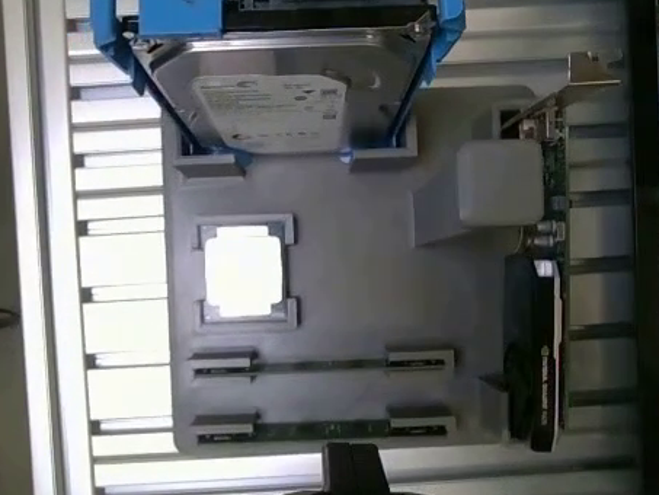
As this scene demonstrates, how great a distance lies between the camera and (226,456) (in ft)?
1.084

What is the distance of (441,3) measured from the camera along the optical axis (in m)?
0.178

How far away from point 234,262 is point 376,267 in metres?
0.080

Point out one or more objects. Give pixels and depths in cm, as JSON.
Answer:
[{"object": "grey parts holder", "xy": [454, 409], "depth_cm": 32.7}, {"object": "blue caddy", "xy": [278, 76], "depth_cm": 21.3}, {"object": "metal bracket", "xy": [588, 73], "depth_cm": 21.6}, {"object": "ram", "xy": [323, 428], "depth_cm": 32.3}, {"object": "square silver processor", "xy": [245, 274], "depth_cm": 31.4}]

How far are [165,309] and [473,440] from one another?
0.641 feet

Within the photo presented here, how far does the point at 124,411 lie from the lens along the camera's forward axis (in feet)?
1.082

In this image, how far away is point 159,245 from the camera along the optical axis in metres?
0.334

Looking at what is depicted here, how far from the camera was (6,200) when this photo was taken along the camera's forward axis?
1169 millimetres

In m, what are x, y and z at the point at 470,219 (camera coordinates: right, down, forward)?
(0.047, -0.009, 0.195)

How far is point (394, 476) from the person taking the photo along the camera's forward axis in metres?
0.332

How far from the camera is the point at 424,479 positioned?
332 mm

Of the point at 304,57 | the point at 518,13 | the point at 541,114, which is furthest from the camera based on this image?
the point at 518,13

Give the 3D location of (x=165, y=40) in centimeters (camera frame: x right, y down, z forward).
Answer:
(-5.2, -6.5, 18.3)

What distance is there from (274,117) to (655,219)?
0.730 feet

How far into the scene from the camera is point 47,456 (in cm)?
32.5

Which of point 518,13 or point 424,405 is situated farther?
point 518,13

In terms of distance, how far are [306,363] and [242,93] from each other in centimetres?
16.1

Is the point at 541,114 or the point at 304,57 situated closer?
the point at 304,57
